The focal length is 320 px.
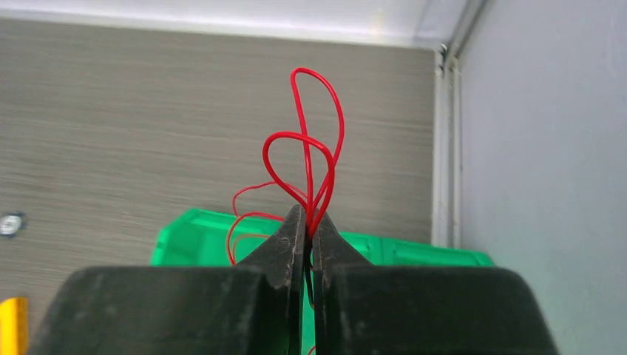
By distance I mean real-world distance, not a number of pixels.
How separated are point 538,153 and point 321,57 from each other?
13.99 inches

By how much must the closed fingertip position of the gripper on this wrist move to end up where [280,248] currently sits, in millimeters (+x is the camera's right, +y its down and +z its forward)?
(-7, 4, -55)

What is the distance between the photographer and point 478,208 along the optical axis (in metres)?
0.40

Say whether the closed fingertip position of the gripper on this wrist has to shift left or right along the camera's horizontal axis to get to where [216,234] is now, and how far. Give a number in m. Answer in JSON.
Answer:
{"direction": "left", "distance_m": 0.128}

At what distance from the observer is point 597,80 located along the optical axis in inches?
9.08

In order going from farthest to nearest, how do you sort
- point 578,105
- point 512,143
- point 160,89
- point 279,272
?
point 160,89
point 512,143
point 578,105
point 279,272

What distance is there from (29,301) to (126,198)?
168 mm

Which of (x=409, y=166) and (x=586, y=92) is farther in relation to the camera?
(x=409, y=166)

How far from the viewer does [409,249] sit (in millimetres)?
368

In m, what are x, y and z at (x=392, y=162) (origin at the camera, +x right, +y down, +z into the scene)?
(0.109, -0.023, 0.453)

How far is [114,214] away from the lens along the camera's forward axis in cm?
44.6

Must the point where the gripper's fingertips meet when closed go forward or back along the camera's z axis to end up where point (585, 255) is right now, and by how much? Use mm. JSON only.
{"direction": "forward", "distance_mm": 72}

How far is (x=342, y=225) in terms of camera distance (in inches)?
16.67

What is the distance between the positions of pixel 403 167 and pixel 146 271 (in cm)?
43.9

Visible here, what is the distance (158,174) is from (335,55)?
0.34 metres

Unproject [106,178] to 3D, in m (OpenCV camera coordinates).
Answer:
(-0.307, 0.000, 0.467)

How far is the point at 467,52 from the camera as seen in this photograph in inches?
19.63

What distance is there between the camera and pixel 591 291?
21.5 centimetres

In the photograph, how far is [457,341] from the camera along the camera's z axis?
3.0cm

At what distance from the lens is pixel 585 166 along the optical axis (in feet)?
0.76

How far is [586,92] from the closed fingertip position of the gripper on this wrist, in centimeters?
24.1

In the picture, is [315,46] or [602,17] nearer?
[602,17]

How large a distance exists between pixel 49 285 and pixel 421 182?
0.51 metres

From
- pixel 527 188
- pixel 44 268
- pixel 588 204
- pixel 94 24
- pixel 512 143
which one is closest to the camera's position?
pixel 588 204

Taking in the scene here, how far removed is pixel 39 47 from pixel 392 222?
68.3 centimetres

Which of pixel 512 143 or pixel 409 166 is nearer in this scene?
pixel 512 143

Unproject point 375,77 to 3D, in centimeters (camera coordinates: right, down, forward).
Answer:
(9.5, -16.1, 50.9)
